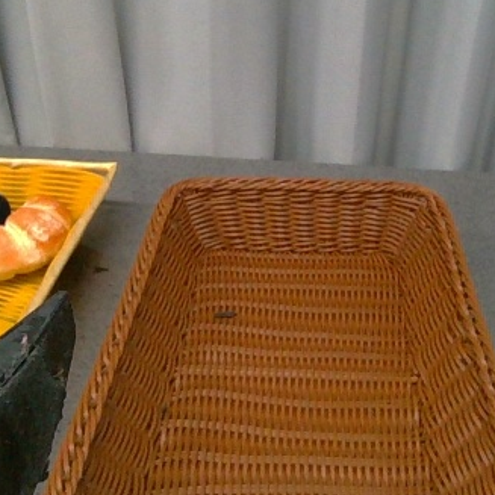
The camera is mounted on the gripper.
[request] fingertips—the brown basket @ (298,373) distance? A rough figure will do. Tell me briefly.
[reply] The straight-line distance between the gripper tips and the brown basket @ (298,373) is 34 cm.
